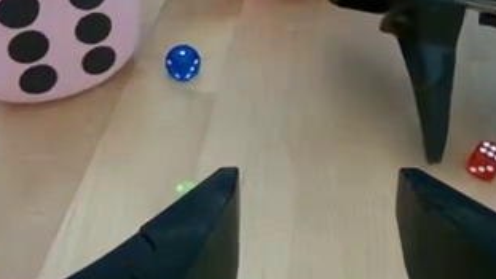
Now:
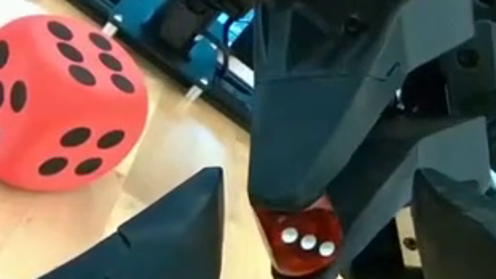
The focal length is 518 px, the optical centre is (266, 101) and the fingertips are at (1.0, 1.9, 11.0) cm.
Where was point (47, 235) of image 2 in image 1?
[343, 15]
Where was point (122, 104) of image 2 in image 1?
out of view
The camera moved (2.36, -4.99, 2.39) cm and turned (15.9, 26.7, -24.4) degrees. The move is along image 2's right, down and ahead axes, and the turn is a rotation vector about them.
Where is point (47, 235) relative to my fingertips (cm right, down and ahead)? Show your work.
Match in image 1: (343, 15)
Lens distortion: small
Corrected for the turn = (343, 15) rotated by (-15.9, -26.7, 24.4) degrees = (100, 145)
Parallax in y = 145 - 235 = -90 px
Pixels from centre = 145 - 101 = 44 px
Depth = (focal length * move down - pixels from centre * move ahead) / parallax = (518 * (-4.99) - 44 * 2.39) / (-90) = (-2584.82 - 105.16) / (-90) = -2689.98 / (-90) = 29.9 cm
Right of the camera = (x - centre x) * depth / focal length = (47 - 266) * 29.9 / 518 = -12.6 cm
Down from the camera = (y - centre y) * depth / focal length = (235 - 101) * 29.9 / 518 = 7.7 cm
From the fingertips = (right, down, depth) - fingertips = (-12.6, 7.7, 29.9) - (1.0, 1.9, 11.0) = (-13.6, 5.8, 18.9) cm
If I closed now, would that point be between the fingertips? no
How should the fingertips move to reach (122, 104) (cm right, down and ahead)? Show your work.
Match in image 1: out of view, so can't triangulate
Depth by eye ~ 30.1 cm
Right of the camera = (x - centre x) * depth / focal length = (122 - 266) * 30.1 / 518 = -8.4 cm
Down from the camera = (y - centre y) * depth / focal length = (104 - 101) * 30.1 / 518 = 0.2 cm
From the fingertips = (right, down, depth) - fingertips = (-8.4, 0.2, 30.1) - (1.0, 1.9, 11.0) = (-9.4, -1.7, 19.1) cm
If I closed now, would that point be between the fingertips? no
